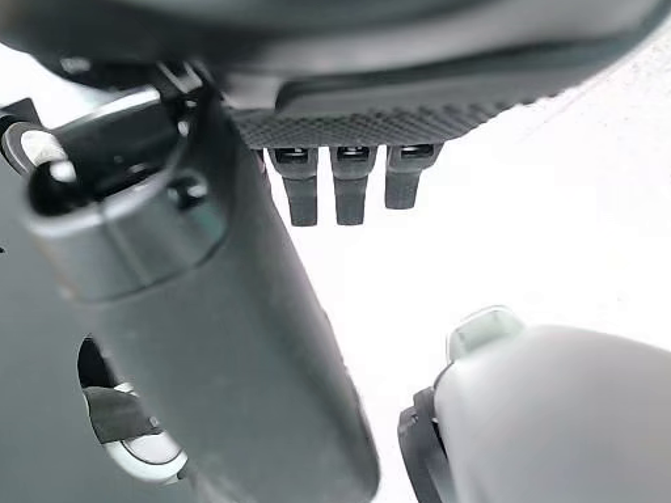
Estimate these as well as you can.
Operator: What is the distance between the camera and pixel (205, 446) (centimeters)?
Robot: 6.5 centimeters
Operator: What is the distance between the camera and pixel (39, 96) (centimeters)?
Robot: 5.1 centimeters
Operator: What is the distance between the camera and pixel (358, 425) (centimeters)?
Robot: 8.3 centimeters
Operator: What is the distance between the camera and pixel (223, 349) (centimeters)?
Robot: 6.0 centimeters
